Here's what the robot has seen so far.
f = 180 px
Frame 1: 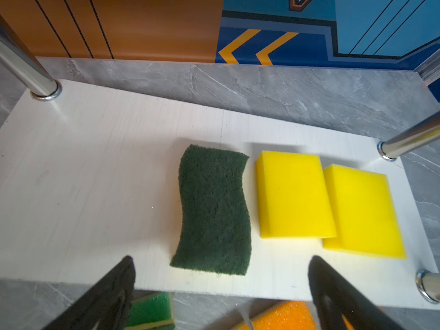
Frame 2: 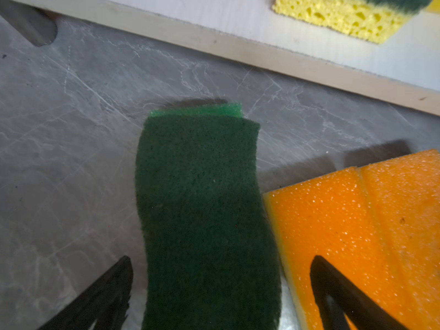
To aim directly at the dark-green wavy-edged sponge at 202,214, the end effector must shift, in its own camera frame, up.
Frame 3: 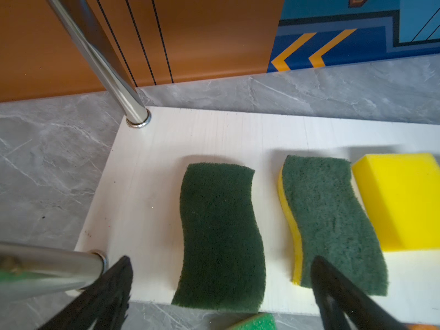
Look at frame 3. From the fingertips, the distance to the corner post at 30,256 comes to 0.107 m.
